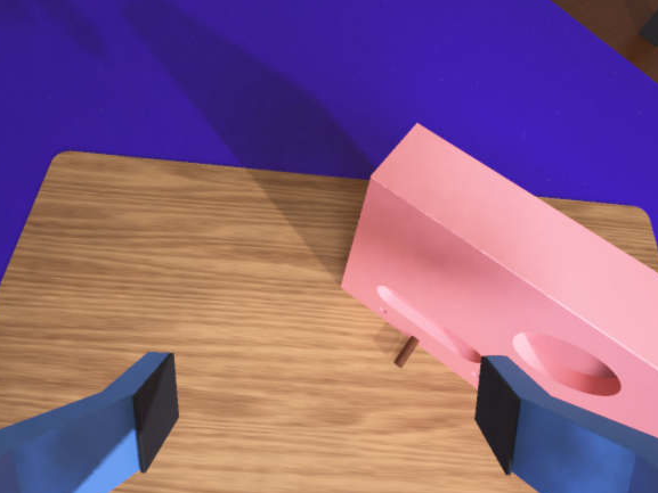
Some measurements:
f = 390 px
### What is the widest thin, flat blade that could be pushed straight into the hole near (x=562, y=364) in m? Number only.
0.049

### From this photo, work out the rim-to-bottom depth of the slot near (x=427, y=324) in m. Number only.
0.008

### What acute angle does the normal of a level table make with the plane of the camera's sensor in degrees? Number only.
66

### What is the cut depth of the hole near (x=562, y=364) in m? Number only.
0.011

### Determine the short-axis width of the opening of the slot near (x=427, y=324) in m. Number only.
0.030

